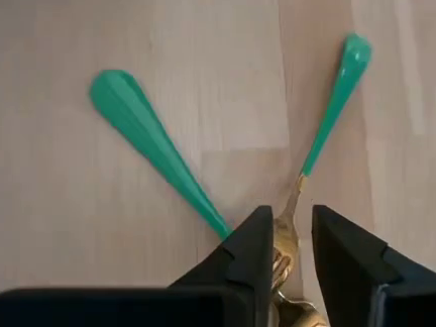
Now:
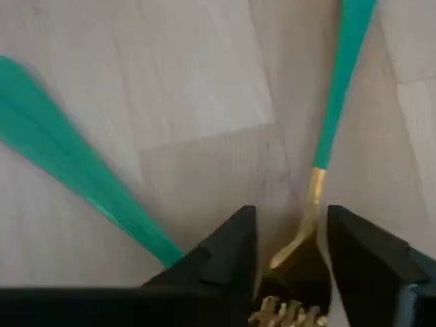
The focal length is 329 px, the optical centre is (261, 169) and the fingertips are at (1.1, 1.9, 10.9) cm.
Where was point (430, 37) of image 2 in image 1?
[389, 113]
